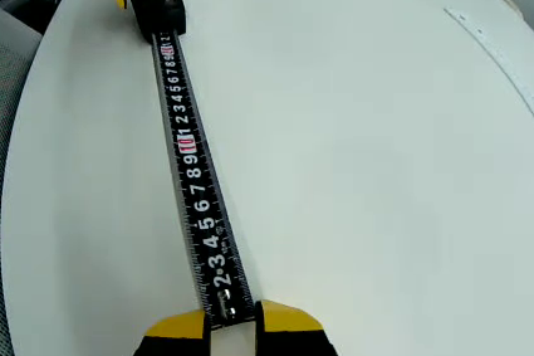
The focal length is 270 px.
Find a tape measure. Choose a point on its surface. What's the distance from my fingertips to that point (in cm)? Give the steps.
Where the fingertips would meet: at (244, 305), depth ≈ 12.5 cm
Tape measure: at (220, 277), depth ≈ 11.5 cm
Forward = object depth - fingertip depth = 11.5 - 12.5 = -1.0 cm
Right of the fingertips ≈ -1.1 cm
Down from the fingertips ≈ -1.9 cm
Total distance = √(forward² + right² + down²) = √((-1.0)² + (-1.1)² + (-1.9)²) = 2.4 cm
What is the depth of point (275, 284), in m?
0.131
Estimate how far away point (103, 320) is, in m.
0.127
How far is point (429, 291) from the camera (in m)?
0.119
